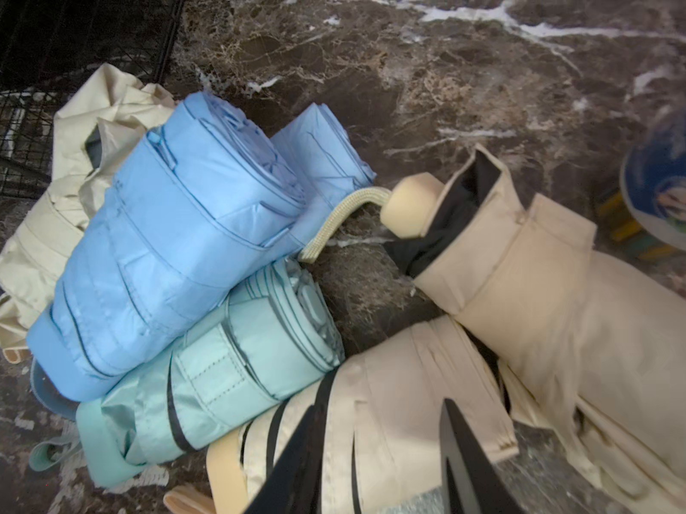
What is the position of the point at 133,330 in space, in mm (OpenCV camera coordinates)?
(-98, 32, 145)

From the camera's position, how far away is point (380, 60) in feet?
0.67

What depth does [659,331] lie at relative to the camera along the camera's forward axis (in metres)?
0.10

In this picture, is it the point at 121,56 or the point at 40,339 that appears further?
the point at 121,56

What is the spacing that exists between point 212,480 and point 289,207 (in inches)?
5.62

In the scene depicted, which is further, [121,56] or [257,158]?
[121,56]

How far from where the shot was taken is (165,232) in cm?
13.1

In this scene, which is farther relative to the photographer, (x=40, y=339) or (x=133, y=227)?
(x=40, y=339)

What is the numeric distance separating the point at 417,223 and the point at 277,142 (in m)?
0.09

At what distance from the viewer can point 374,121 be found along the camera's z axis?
0.20 meters

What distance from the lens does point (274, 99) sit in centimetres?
22.1

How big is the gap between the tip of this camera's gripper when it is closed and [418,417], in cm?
3.9

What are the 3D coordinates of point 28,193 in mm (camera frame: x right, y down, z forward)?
(-265, -50, 267)

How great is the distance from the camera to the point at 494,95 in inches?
7.09

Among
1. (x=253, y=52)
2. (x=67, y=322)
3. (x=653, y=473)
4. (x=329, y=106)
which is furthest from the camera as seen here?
(x=253, y=52)

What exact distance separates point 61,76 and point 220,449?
33.2 centimetres

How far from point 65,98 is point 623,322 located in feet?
1.38

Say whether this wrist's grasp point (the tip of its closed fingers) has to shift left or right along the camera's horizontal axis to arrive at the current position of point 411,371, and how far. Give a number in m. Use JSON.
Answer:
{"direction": "right", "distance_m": 0.020}

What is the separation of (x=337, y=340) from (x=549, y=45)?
0.22 metres

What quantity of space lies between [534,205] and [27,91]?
0.42 metres

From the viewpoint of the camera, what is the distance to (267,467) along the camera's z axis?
0.14m

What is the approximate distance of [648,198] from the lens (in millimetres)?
118

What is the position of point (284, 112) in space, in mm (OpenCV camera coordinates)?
(-42, -100, 217)

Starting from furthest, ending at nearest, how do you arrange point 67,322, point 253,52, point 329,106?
point 253,52 > point 329,106 > point 67,322

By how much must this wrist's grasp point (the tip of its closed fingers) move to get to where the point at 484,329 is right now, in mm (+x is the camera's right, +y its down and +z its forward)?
(51, -21, 30)

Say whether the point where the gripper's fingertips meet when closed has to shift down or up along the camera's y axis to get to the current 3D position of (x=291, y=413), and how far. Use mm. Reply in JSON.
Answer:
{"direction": "down", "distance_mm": 23}

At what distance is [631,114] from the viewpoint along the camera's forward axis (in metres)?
0.16
